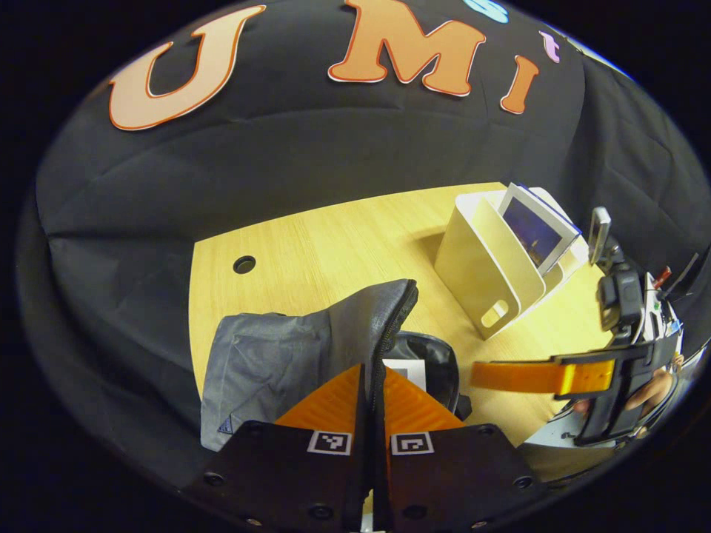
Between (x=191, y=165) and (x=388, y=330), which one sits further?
(x=191, y=165)

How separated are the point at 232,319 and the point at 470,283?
45.2 centimetres

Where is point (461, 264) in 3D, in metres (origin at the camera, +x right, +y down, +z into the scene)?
(0.202, -0.005, 0.422)

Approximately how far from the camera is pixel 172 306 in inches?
22.12

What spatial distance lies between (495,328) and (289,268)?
0.446 metres

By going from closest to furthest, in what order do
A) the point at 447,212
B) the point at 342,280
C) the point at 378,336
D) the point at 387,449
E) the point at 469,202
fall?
the point at 387,449
the point at 378,336
the point at 469,202
the point at 342,280
the point at 447,212

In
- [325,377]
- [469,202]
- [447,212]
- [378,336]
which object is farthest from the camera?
[447,212]

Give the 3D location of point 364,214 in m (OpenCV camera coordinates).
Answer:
(0.025, -0.165, 0.644)

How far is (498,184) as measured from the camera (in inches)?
31.68

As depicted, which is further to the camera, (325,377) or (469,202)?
(469,202)

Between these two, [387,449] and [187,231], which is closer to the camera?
[387,449]

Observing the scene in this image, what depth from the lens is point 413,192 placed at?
0.730m

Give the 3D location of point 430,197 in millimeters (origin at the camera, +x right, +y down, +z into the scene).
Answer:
(243, -259, 716)

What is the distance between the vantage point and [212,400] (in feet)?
0.909

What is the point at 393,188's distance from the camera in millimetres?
681

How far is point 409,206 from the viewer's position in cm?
67.8

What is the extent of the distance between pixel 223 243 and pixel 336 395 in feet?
1.959

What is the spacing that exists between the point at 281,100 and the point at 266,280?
0.428 m

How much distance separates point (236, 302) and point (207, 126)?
0.417 m

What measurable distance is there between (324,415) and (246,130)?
1.689ft

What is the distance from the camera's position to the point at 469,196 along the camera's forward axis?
0.407m

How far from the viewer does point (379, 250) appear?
21.81 inches

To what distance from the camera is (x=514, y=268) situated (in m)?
0.377
